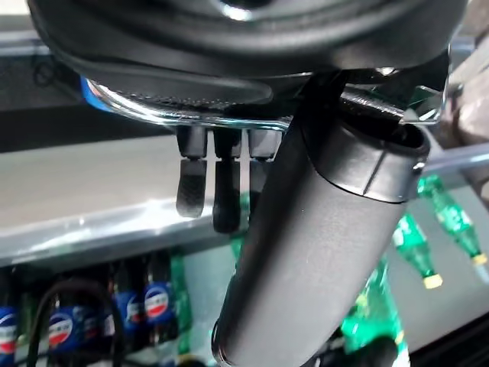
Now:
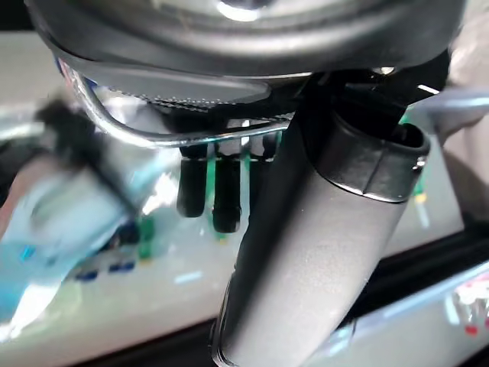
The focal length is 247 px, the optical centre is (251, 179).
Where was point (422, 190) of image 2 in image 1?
[478, 250]
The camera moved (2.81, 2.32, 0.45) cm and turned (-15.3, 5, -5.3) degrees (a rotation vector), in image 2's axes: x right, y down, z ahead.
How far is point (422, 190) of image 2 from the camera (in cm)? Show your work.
In image 1: (478, 250)
Lens distortion: small
Without the rotation = (478, 250) rotated by (15.3, -5, 5.3) degrees = (428, 197)
Parallax in y = 197 - 190 = 7 px, too small to triangulate
Estimated depth ≈ 75.8 cm
